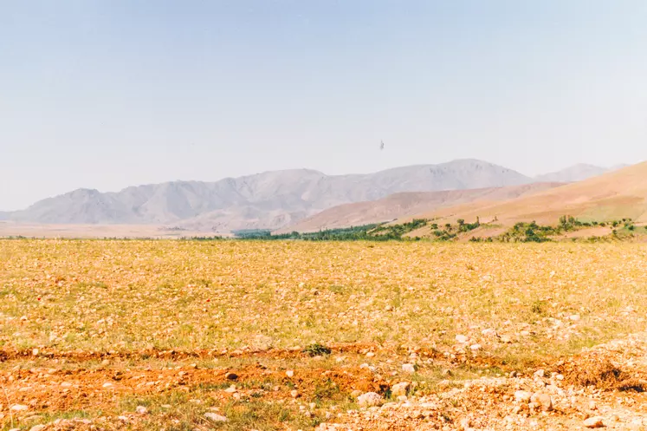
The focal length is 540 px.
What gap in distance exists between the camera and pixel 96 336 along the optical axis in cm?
1596

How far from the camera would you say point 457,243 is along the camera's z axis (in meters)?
42.8

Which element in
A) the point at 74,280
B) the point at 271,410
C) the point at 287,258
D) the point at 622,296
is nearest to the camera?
the point at 271,410

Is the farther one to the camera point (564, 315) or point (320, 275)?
point (320, 275)

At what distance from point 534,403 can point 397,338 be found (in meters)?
5.77

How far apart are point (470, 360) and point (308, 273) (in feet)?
44.6

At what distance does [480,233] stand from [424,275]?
105 feet

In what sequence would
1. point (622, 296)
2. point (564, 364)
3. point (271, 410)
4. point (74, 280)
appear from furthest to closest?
point (74, 280) → point (622, 296) → point (564, 364) → point (271, 410)

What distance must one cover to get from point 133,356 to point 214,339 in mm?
2436

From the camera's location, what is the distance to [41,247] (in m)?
37.8

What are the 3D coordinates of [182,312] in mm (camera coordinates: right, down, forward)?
(-4980, 3422, 19000)

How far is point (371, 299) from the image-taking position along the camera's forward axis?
67.9ft

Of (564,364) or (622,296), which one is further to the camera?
(622,296)

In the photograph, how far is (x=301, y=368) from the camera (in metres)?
12.9

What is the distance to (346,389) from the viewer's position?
37.7ft

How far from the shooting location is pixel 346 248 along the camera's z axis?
129 feet

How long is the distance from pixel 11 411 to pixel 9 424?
61 centimetres

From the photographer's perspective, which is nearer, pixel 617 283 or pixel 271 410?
pixel 271 410

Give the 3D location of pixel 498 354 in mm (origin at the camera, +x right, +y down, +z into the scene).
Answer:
(4642, 3677, 14289)

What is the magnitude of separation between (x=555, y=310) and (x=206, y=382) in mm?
12527

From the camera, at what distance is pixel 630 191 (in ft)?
242

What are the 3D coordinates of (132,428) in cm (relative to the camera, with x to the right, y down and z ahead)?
(-317, 353, 891)

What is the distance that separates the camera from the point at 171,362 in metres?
13.5
